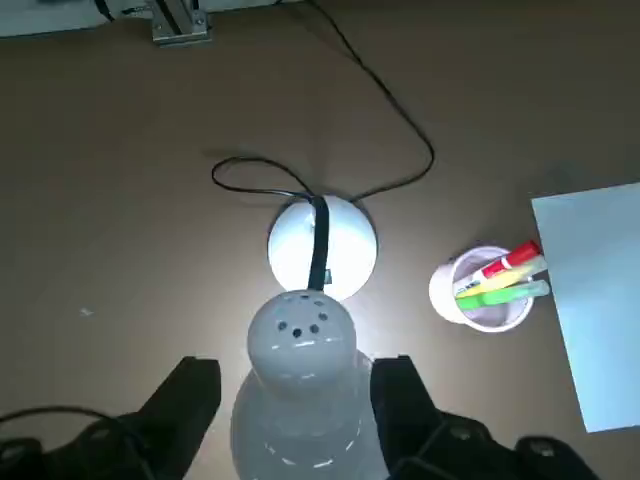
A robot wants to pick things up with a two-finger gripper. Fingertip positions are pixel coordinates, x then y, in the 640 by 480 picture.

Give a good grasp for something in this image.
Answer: [[515, 236], [539, 320]]

